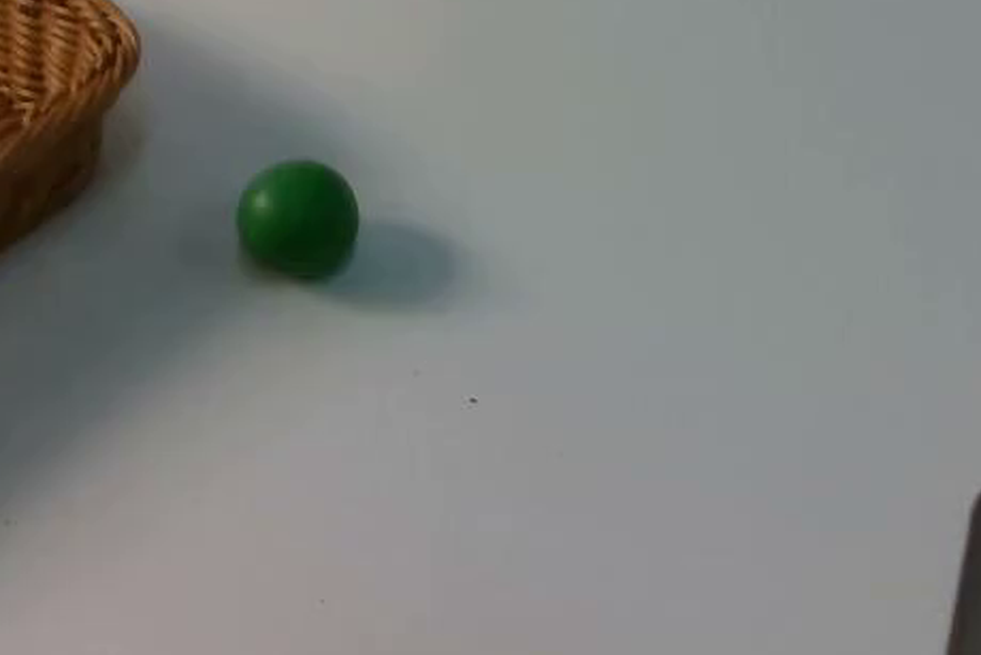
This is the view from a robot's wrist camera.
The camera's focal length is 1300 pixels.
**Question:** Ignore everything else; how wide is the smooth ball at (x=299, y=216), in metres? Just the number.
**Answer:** 0.045

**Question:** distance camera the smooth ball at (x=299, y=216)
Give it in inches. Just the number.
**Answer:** 18.8

